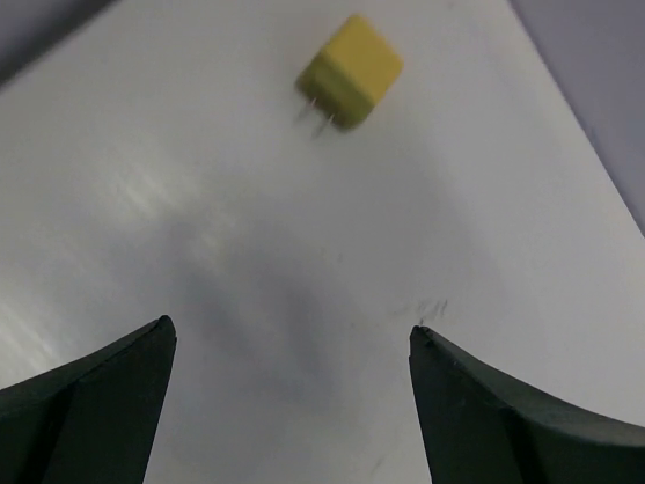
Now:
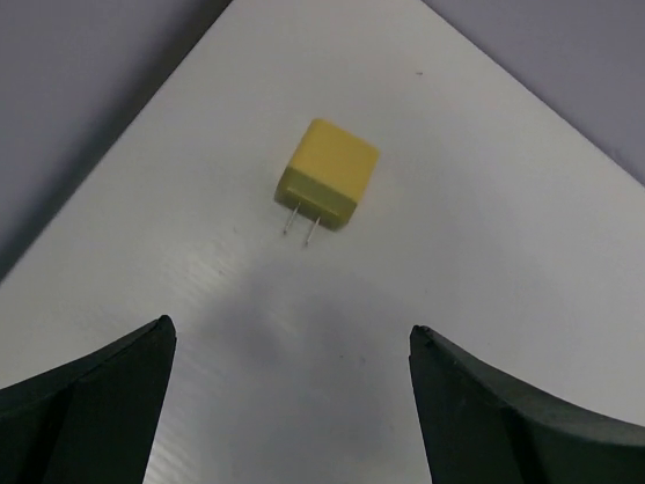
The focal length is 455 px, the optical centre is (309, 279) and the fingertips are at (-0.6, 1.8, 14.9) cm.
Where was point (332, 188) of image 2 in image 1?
[356, 86]
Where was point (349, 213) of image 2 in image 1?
[364, 115]
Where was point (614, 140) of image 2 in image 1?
[597, 116]
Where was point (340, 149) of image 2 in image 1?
[372, 49]
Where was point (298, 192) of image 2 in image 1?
[322, 82]
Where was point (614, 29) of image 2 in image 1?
out of view
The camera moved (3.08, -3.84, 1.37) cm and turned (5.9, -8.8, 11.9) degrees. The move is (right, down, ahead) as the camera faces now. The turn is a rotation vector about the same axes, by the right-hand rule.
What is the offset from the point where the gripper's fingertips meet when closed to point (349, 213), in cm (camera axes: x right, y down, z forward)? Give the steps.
Match in image 1: (364, 115)
Lens distortion: small
With the camera's turn undone = (364, 115) rotated by (-5.9, 8.8, -11.9) degrees = (403, 148)
Parallax in y = 148 − 213 = -65 px
Pixels from centre = 148 − 279 = -131 px
Depth = (focal length × move down − pixels from centre × move ahead) ÷ parallax = (455 × (-3.84) − (-131) × 1.37) ÷ (-65) = (-1747.2 − (-179.47)) ÷ (-65) = -1567.73 ÷ (-65) = 24.1 cm
Right of the camera = (x − centre x) × depth ÷ focal length = (349 − 309) × 24.1 ÷ 455 = 2.1 cm
Down from the camera = (y − centre y) × depth ÷ focal length = (213 − 279) × 24.1 ÷ 455 = -3.5 cm
From the fingertips = (right, down, depth) − fingertips = (2.1, -3.5, 24.1) − (-0.6, 1.8, 14.9) = (2.7, -5.3, 9.2) cm
If I closed now, would that point be between the fingertips? no
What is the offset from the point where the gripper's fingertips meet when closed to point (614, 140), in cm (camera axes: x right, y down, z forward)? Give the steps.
Match in image 1: (597, 116)
Lens distortion: small
With the camera's turn undone = (597, 116) rotated by (-5.9, 8.8, -11.9) degrees = (651, 86)
Parallax in y = 86 − 140 = -54 px
Pixels from centre = 86 − 279 = -193 px
Depth = (focal length × move down − pixels from centre × move ahead) ÷ parallax = (455 × (-3.84) − (-193) × 1.37) ÷ (-54) = (-1747.2 − (-264.41)) ÷ (-54) = -1482.79 ÷ (-54) = 27.5 cm
Right of the camera ≈ 18.7 cm
Down from the camera ≈ -8.6 cm
From the fingertips = (right, down, depth) − fingertips = (18.7, -8.6, 27.5) − (-0.6, 1.8, 14.9) = (19.3, -10.4, 12.6) cm
If I closed now, would that point be between the fingertips? no
